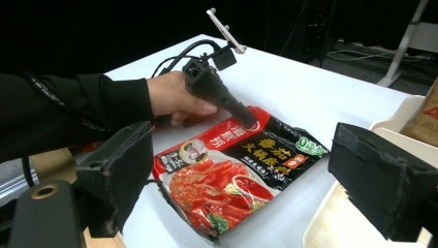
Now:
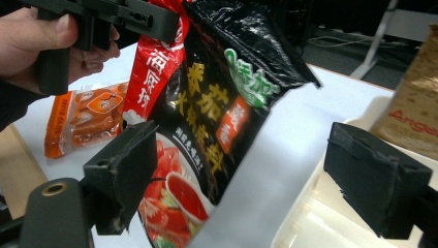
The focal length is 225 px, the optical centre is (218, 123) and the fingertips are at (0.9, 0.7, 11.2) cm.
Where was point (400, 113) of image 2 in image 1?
[436, 110]
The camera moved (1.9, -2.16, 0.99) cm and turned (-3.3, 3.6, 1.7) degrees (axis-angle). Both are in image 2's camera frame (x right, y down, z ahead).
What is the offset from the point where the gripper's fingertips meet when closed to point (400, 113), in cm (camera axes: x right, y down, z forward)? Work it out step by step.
In image 1: (436, 110)
Lens distortion: small
Without the rotation = (436, 110) rotated by (3.3, -3.6, -1.7) degrees = (411, 92)
Shift in y = 92 - 113 = -21 px
Pixels from centre = 92 - 123 = -31 px
Depth = (focal length * move down - pixels from centre * move ahead) / shift = (225 * (-2.16) - (-31) * 0.99) / (-21) = (-486 - (-30.69)) / (-21) = -455.31 / (-21) = 21.7 cm
Right of the camera: about 17.7 cm
Down from the camera: about -1.0 cm
From the fingertips = (right, down, depth) - fingertips = (17.7, -1.0, 21.7) - (0.9, 0.7, 11.2) = (16.8, -1.7, 10.5) cm
Would the fingertips close on that exact spot? no
